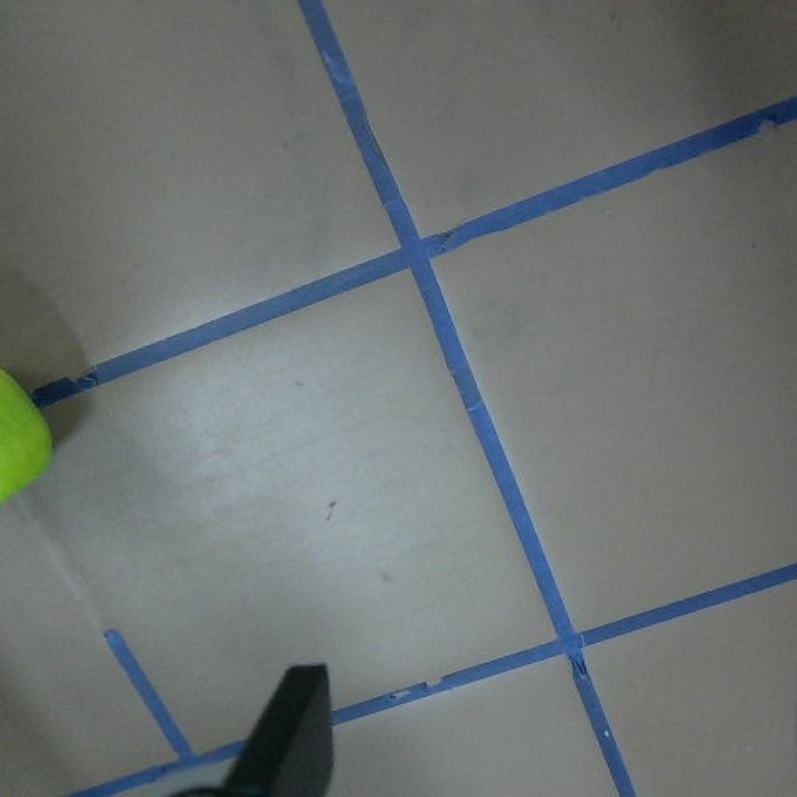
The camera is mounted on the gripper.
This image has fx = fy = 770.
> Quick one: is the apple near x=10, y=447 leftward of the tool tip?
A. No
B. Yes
B
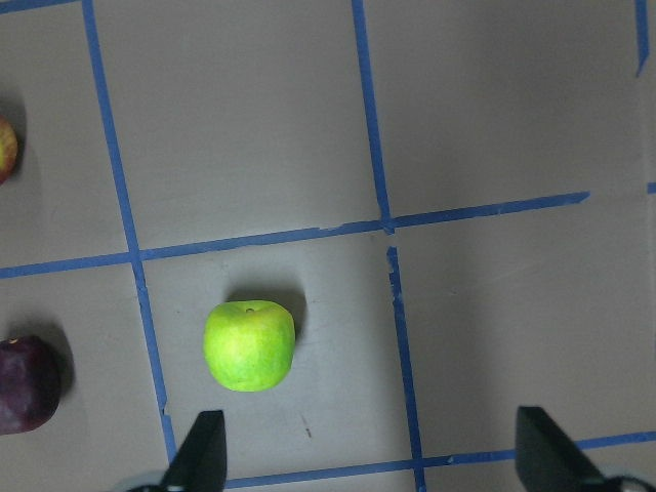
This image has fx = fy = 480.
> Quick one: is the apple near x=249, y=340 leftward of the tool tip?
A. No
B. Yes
B
